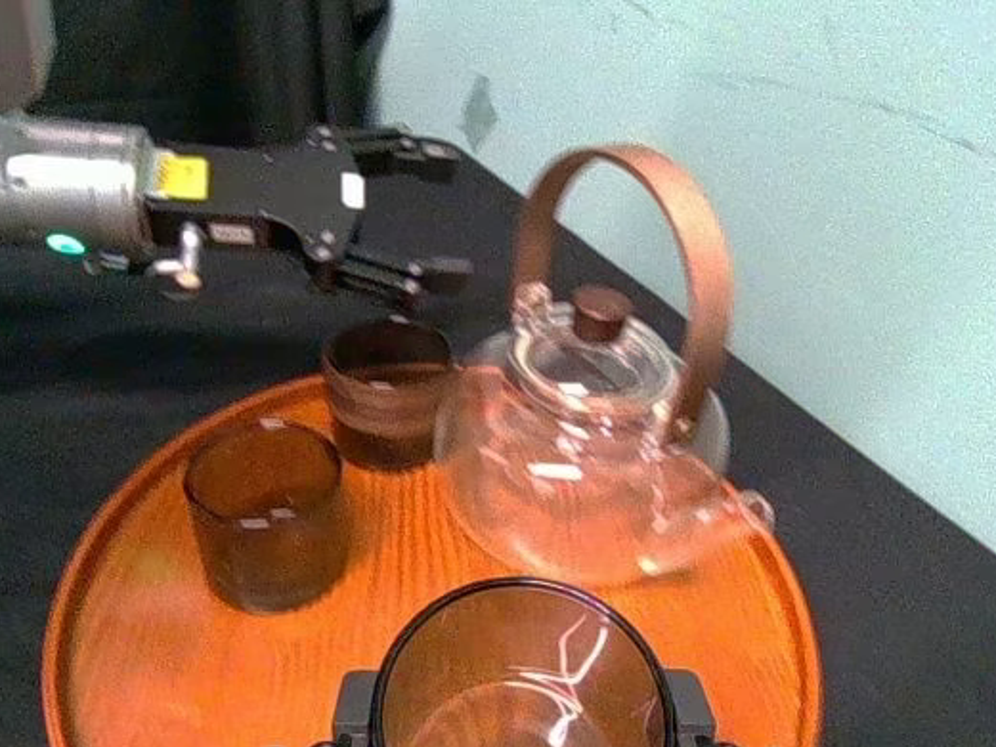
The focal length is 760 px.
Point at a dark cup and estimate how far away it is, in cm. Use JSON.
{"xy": [262, 486], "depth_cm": 36.4}
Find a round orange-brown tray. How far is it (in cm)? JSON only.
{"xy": [169, 686], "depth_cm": 30.1}
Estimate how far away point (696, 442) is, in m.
0.327
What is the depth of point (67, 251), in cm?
34.0
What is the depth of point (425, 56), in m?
0.860
